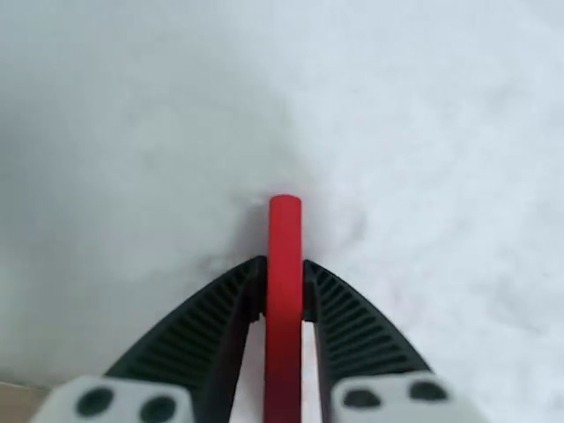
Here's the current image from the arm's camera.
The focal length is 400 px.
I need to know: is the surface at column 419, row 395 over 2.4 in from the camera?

yes

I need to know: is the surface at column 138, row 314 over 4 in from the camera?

yes

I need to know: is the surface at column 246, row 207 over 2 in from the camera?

yes

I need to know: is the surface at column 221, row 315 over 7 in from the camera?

no

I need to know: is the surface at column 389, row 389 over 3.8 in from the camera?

no

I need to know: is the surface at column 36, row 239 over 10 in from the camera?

no

